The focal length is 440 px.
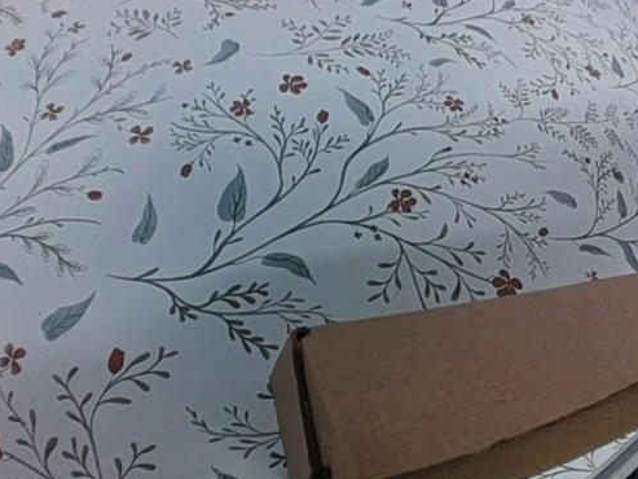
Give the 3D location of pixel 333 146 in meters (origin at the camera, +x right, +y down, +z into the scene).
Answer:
(0.008, -0.051, 0.240)

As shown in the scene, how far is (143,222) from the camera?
0.205m

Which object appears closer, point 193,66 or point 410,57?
point 193,66

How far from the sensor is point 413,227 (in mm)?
229

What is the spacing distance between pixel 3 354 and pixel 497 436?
208 mm

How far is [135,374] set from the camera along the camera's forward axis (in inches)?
6.97

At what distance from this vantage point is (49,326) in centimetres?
17.8

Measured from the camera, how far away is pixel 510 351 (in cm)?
9.5

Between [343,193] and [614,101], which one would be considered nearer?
[343,193]

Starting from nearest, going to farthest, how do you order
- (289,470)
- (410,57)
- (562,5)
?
(289,470), (410,57), (562,5)

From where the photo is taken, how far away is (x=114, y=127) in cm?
22.3

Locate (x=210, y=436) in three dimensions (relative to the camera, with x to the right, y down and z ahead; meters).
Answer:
(-0.047, 0.084, 0.172)

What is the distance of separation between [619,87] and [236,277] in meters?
0.377

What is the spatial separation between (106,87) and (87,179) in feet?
0.210

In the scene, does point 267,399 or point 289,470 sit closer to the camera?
point 289,470

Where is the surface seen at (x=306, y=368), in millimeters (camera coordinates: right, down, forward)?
(-3, 30, 99)

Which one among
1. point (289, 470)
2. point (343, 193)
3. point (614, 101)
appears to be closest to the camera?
point (289, 470)

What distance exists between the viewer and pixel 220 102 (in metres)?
0.240

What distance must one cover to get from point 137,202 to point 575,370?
0.654ft

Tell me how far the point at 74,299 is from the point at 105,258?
2.5 centimetres

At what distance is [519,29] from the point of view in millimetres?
326

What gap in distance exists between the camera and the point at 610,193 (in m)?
0.270

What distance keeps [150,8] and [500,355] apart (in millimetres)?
299
